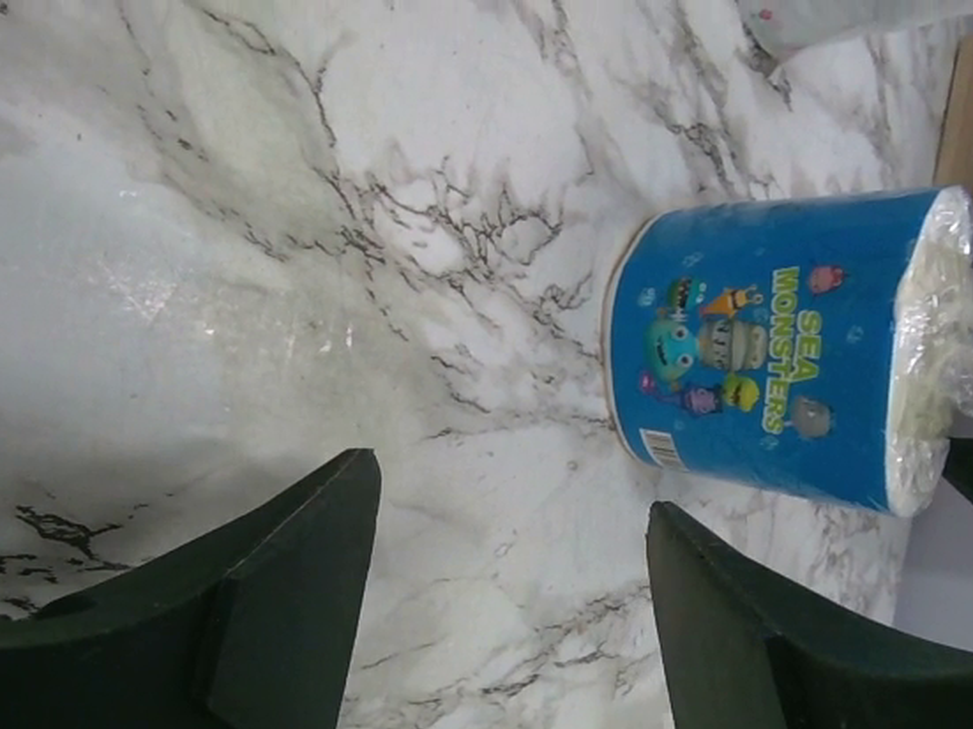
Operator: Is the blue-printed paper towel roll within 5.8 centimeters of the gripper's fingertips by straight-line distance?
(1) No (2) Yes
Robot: (1)
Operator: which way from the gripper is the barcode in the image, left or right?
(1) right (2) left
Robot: (1)
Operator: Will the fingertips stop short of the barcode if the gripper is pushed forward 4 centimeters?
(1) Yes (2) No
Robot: (1)
